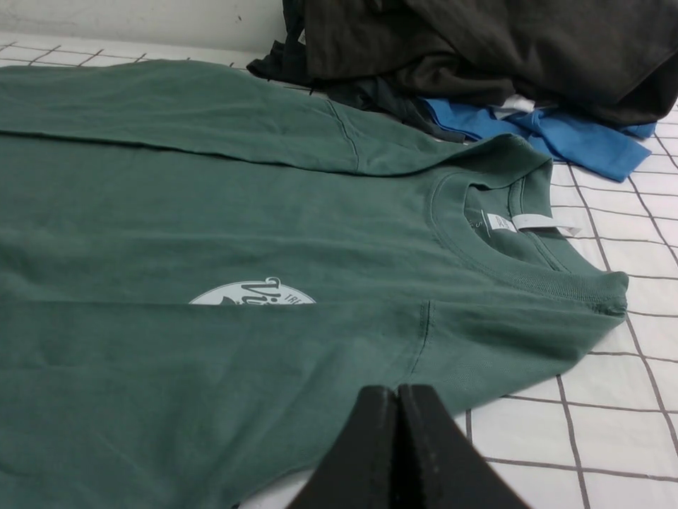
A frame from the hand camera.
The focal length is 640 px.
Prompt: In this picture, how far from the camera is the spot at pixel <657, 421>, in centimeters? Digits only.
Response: 31.7

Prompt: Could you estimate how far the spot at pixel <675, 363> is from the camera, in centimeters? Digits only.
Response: 35.1

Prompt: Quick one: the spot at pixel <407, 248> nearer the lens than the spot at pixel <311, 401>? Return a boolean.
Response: false

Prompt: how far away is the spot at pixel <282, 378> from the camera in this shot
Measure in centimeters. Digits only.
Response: 33.0

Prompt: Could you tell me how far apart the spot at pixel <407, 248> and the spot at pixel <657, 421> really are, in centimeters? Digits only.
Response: 18.6

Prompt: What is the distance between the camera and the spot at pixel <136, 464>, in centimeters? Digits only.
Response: 28.8

